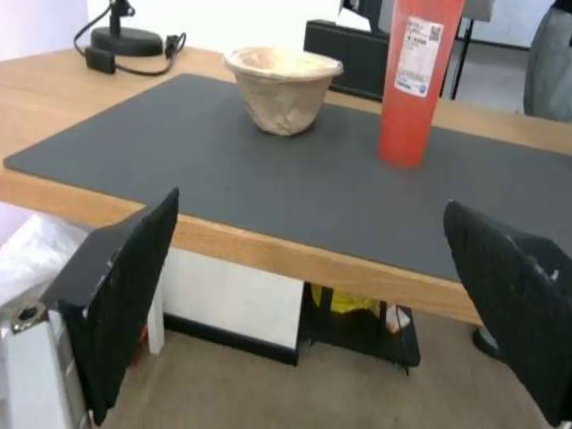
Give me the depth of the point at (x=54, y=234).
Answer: 88.9 centimeters
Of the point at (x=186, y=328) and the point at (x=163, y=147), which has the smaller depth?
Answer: the point at (x=163, y=147)
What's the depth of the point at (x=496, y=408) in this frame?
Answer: 120.5 centimeters
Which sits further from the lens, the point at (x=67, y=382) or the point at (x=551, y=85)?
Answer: the point at (x=551, y=85)
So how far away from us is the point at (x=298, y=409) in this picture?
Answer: 109.9 centimeters
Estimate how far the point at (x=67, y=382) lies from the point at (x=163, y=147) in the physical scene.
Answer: 32.0 centimeters
